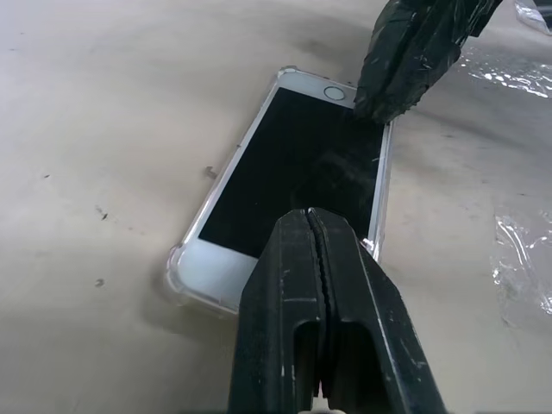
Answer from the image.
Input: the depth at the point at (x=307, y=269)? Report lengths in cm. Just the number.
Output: 6.6
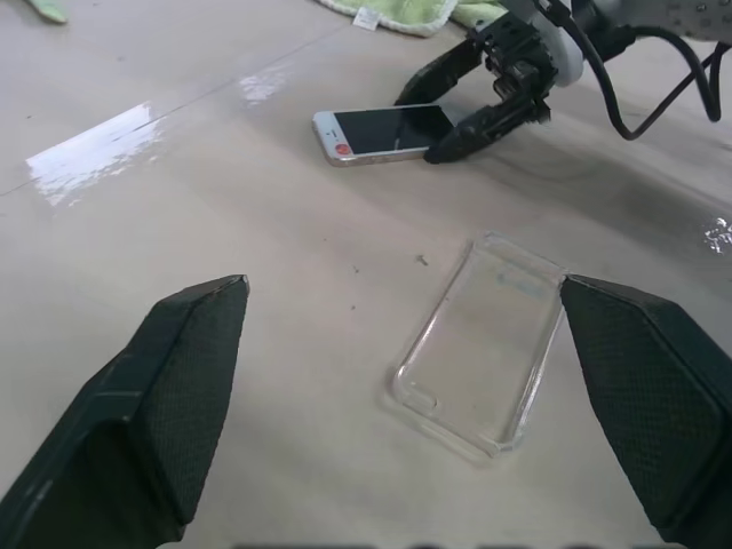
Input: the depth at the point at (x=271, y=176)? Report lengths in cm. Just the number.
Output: 26.5
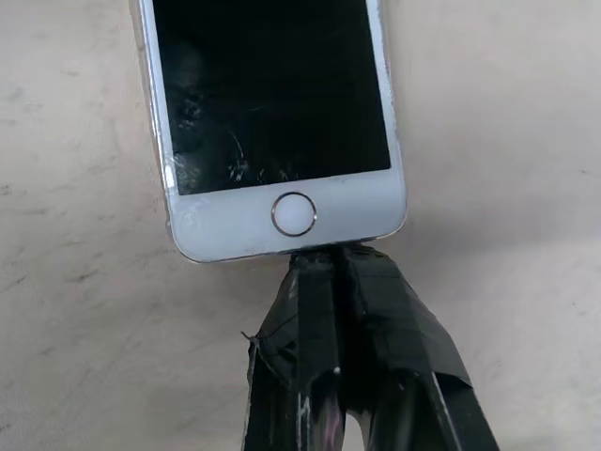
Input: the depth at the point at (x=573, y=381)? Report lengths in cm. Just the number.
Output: 11.9
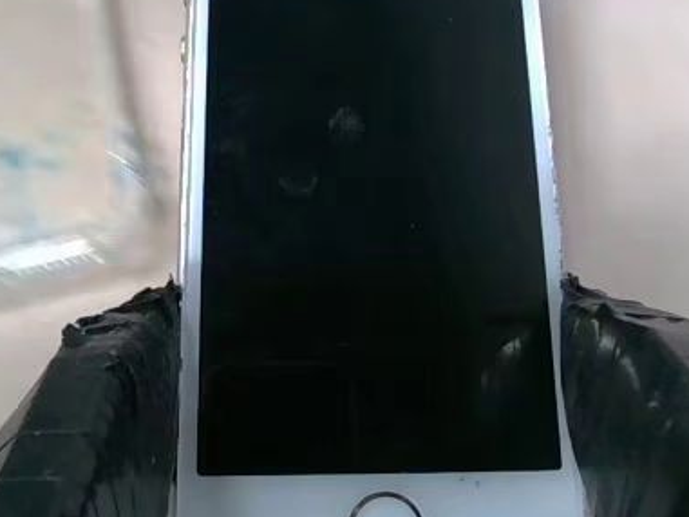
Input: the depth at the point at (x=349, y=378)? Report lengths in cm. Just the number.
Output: 9.6
